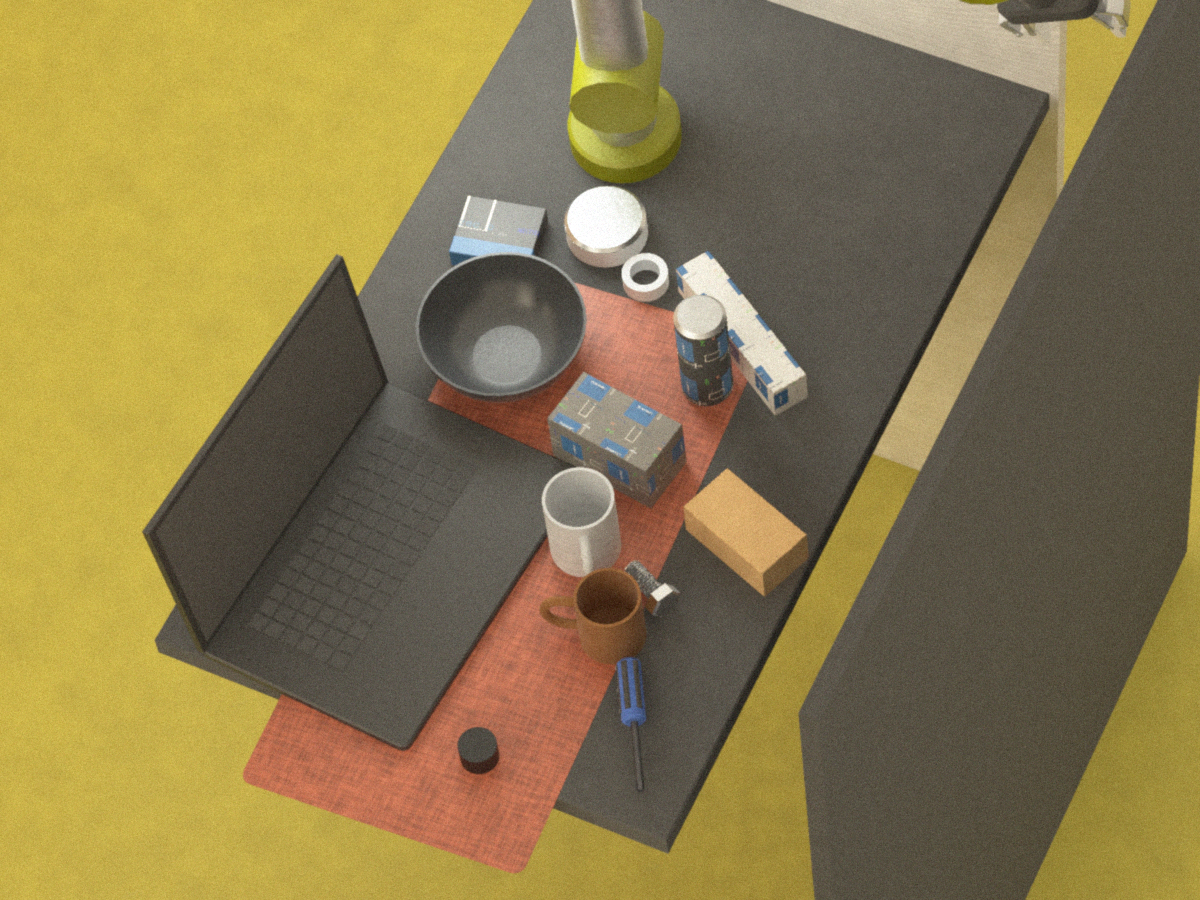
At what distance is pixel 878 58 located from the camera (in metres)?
4.560

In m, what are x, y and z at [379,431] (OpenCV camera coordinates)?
(-0.224, -0.019, 4.348)

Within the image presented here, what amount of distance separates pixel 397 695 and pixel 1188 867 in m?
1.225

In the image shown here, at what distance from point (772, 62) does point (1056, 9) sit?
0.449 meters

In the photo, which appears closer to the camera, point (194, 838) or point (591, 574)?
point (591, 574)

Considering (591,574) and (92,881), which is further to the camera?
(92,881)

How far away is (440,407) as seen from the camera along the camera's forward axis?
14.301 feet

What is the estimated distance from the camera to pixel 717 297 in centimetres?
436.4

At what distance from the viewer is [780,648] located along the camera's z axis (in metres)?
5.193

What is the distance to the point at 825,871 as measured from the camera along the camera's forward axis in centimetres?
395.9

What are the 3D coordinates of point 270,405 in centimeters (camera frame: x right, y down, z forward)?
(-32.2, -4.3, 417.8)

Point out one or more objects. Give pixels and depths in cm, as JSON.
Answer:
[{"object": "box", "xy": [747, 336], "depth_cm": 433.6}, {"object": "can", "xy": [606, 226], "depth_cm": 443.2}]

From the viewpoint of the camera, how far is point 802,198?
4473 millimetres

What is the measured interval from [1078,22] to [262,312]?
3.751 feet

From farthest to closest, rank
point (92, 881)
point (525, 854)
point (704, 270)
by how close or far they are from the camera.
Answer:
1. point (92, 881)
2. point (704, 270)
3. point (525, 854)

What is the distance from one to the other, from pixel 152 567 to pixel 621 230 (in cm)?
113.1

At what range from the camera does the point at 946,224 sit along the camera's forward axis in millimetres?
4442

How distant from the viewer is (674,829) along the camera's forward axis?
13.479 ft
